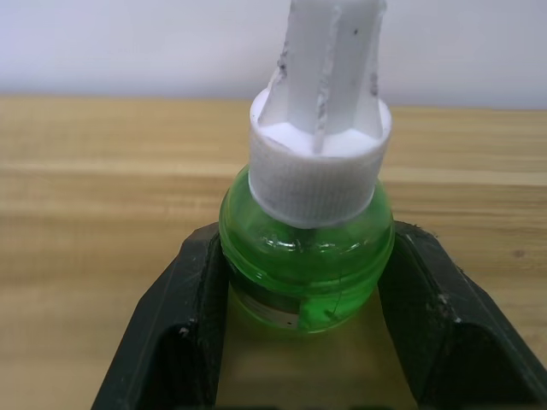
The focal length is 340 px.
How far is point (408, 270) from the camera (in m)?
0.070
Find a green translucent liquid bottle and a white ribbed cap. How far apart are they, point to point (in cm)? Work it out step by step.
Green translucent liquid bottle: pixel (301, 279), depth ≈ 6.7 cm
White ribbed cap: pixel (310, 143), depth ≈ 5.4 cm
Offset in the image plane ≈ 2.5 cm
Depth offset = 6.7 - 5.4 = 1.3 cm
Distance = √(offset in the image plane² + depth offset²) = √(2.5² + 1.3²) = 2.8 cm
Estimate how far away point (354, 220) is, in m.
0.065
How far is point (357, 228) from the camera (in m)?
0.066
